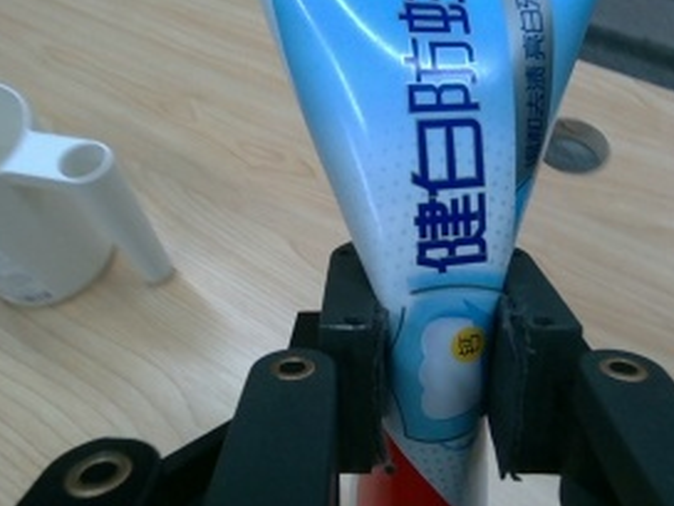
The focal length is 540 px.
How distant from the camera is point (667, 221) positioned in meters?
0.31

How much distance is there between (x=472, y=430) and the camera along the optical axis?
8.8cm

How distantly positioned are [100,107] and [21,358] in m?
0.18

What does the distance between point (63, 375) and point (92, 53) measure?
0.850 ft

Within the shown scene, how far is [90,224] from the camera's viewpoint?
0.971ft

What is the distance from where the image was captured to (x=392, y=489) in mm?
90

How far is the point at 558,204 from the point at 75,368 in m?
0.29

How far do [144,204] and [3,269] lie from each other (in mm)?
92

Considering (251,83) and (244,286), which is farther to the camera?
(251,83)

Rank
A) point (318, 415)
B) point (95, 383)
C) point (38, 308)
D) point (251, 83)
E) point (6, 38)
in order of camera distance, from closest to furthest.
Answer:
point (318, 415) < point (95, 383) < point (38, 308) < point (251, 83) < point (6, 38)

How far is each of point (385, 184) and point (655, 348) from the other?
25.9 cm

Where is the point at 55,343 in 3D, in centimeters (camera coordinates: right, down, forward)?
(-14.8, 4.8, 29.7)

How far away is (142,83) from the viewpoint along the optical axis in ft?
1.32

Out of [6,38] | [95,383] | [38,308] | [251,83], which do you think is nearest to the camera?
[95,383]

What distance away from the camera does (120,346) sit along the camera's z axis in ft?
0.96

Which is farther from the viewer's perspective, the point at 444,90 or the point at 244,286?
the point at 244,286

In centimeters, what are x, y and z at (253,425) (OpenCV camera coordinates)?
(-0.9, 1.9, 6.0)

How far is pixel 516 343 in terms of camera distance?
0.07 metres

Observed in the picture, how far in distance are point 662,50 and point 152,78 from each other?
128.9 cm

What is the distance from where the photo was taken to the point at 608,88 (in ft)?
1.22

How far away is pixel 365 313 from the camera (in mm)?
78

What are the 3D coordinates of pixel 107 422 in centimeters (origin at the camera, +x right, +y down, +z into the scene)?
(-11.1, 8.3, 27.3)

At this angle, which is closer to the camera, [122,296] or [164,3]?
[122,296]
